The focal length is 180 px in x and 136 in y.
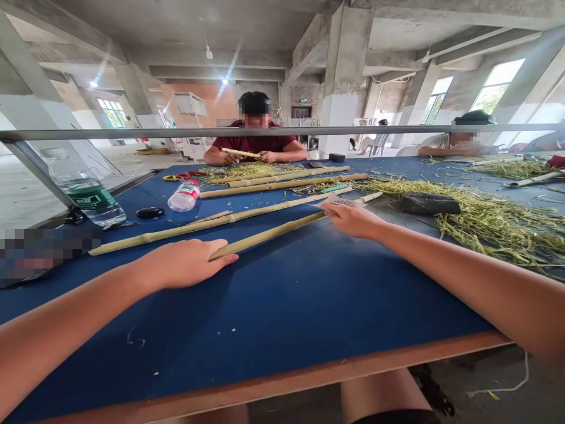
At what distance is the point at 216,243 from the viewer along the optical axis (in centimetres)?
31.6

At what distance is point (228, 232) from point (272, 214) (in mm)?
128

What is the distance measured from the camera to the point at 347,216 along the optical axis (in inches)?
14.35

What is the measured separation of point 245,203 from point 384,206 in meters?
0.409

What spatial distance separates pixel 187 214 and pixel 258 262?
310 mm

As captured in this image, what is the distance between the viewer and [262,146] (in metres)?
1.234

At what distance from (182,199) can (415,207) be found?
635mm

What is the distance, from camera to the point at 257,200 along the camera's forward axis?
1.933 feet

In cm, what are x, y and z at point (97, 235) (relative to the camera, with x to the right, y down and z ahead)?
(-40.8, 7.0, 42.0)

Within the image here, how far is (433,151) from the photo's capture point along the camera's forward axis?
1.288m

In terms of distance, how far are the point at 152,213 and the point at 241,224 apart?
256 millimetres

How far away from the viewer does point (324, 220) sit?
1.440 feet

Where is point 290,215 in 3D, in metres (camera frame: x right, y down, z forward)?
(0.022, 0.013, 0.487)

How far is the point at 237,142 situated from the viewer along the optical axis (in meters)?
1.210

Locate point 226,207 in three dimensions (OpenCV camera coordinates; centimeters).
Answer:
(-16.5, -1.9, 55.3)

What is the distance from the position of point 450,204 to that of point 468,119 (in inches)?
59.20

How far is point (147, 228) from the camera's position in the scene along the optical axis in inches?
18.11

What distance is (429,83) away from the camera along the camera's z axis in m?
5.221
